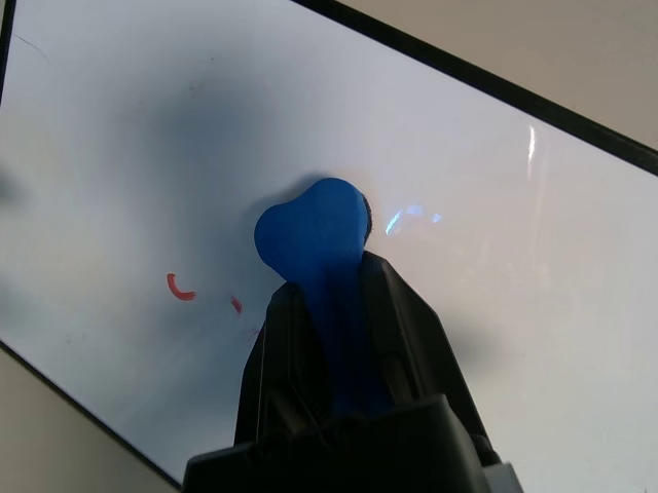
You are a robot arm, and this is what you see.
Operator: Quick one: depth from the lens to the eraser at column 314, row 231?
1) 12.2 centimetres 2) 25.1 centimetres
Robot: 1
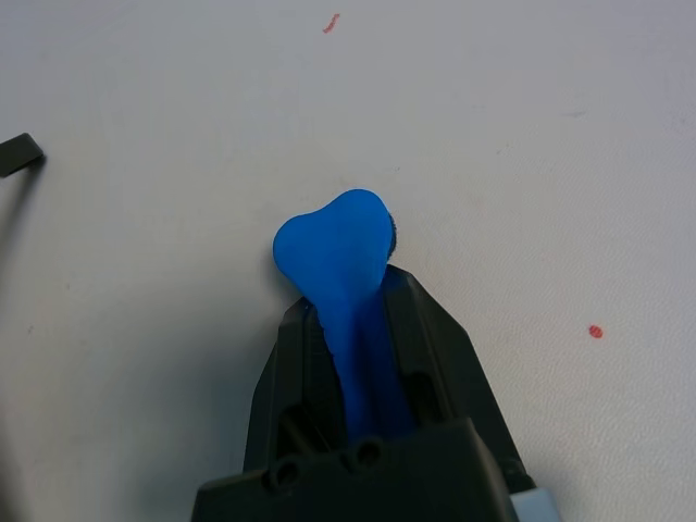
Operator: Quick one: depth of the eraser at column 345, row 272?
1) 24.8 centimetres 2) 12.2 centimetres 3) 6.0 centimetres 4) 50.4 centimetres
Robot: 2
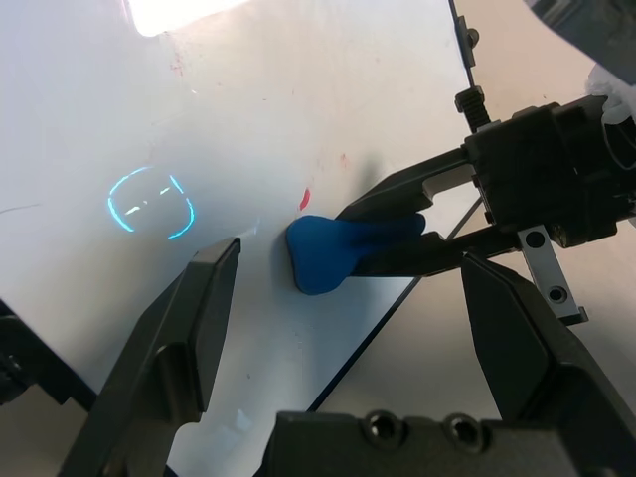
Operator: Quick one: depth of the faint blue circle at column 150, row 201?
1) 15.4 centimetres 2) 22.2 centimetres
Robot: 1
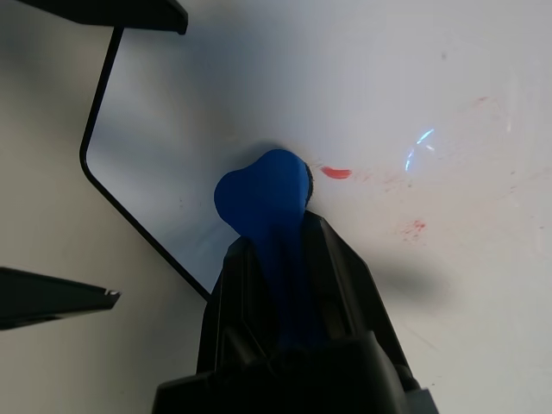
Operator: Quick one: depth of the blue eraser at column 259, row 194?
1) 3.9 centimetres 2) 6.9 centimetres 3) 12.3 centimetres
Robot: 3
